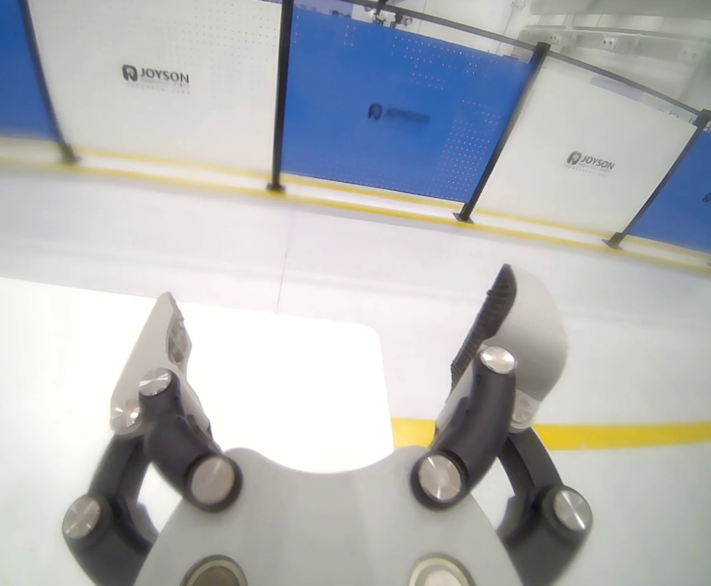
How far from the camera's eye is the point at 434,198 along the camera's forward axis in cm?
226.1

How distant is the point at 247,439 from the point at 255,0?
201.2 centimetres

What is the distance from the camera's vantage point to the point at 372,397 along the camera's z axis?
416mm

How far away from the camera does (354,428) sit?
14.94 inches

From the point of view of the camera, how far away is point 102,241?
1377 millimetres

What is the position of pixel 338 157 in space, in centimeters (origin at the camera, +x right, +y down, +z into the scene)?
(-11.9, -92.0, 198.4)

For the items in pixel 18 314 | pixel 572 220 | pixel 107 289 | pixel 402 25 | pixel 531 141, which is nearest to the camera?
pixel 18 314

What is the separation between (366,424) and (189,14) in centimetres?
211.0

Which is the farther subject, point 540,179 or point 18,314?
point 540,179

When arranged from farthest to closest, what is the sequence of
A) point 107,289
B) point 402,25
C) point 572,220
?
point 572,220
point 402,25
point 107,289

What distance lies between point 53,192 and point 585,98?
10.964 ft

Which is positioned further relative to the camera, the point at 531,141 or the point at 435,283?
the point at 531,141

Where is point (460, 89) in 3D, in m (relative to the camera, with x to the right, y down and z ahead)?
(0.646, -1.243, 1.765)

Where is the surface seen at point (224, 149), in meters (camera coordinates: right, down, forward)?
(-0.877, -0.960, 1.894)

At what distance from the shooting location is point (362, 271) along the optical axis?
1.59 meters

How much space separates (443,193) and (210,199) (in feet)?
5.38

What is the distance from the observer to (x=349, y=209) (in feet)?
6.52

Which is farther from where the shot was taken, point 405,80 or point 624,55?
point 624,55

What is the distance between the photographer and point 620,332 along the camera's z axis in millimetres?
1711

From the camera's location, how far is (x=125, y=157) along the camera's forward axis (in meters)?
1.88

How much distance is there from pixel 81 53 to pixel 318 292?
1956mm

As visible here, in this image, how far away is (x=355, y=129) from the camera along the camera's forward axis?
1.87 m

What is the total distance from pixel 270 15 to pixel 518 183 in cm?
196.7
